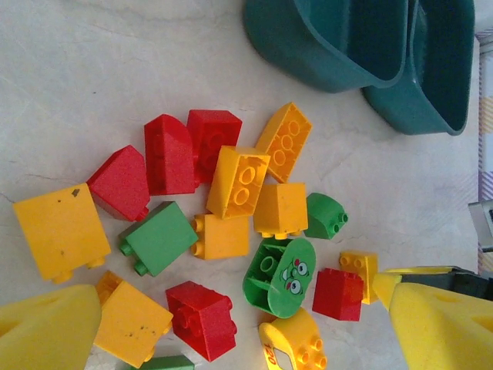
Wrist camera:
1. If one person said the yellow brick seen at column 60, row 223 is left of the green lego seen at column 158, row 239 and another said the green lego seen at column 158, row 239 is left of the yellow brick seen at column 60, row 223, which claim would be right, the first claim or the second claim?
the first claim
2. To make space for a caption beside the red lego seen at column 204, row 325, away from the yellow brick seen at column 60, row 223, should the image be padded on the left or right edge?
right
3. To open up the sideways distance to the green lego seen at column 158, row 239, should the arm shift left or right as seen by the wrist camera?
right
